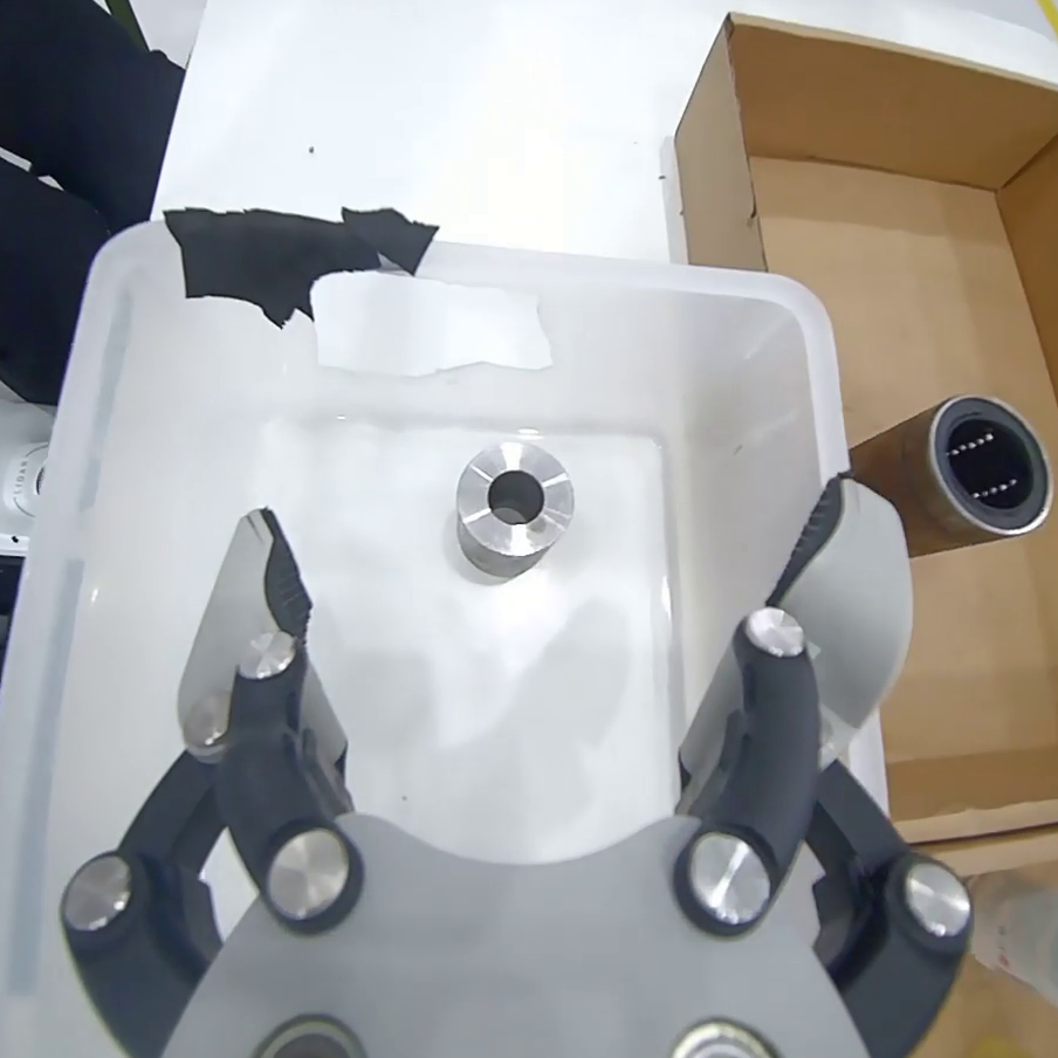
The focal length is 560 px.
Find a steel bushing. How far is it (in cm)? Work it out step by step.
Position in the image: (516, 537)
Edges: (465, 468), (552, 545)
Size in the image = sqrt((552 - 465)**2 + (545 - 468)**2) = 116 px
Physical size ~ 3.8 cm
Depth = focal length * physical size / size in the image = 560 * 3.8 / 116 = 18.3 cm
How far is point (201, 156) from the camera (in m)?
0.260
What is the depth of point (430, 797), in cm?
19.9
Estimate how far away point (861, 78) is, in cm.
25.4
